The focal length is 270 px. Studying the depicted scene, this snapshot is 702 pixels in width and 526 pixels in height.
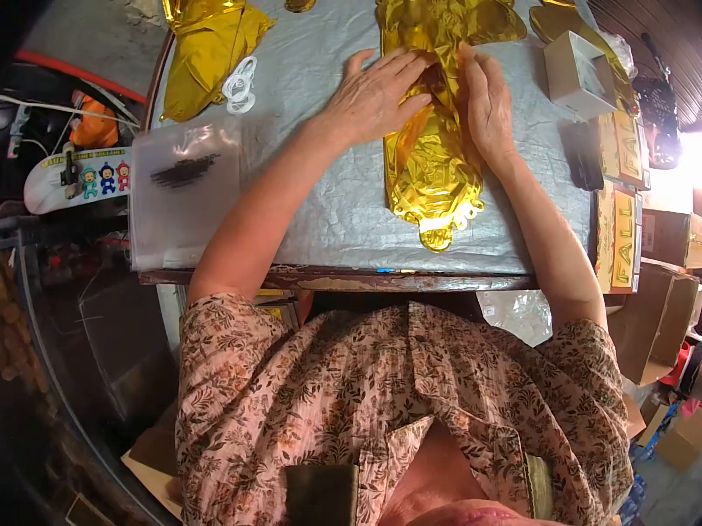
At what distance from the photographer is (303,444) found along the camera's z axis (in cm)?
17.2

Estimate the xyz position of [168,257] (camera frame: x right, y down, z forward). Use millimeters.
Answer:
(-273, -8, 336)

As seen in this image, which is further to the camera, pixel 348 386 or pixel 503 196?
pixel 503 196

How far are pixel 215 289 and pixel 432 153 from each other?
0.969 ft

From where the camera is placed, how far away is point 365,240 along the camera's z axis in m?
0.332

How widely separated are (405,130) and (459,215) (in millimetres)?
130

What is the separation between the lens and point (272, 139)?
0.313 m

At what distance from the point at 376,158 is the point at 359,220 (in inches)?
3.14

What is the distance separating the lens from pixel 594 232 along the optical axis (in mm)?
301

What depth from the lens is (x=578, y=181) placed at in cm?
29.3

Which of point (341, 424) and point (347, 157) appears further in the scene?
point (347, 157)

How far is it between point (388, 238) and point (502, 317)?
41.40 inches

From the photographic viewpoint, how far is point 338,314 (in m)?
0.407

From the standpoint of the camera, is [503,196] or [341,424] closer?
[341,424]

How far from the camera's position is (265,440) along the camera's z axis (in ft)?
0.545

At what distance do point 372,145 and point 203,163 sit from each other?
0.236 m

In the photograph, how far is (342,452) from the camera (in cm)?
16.7

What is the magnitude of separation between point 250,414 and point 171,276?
26.8cm

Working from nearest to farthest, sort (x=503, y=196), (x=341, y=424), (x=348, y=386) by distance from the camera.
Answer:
1. (x=341, y=424)
2. (x=348, y=386)
3. (x=503, y=196)

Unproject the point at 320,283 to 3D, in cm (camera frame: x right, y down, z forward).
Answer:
(-3.7, 2.5, 32.8)

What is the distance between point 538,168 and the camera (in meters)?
0.303

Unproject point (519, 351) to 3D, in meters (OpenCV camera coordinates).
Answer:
(0.218, 0.117, 0.291)

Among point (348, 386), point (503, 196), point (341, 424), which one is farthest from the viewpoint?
point (503, 196)
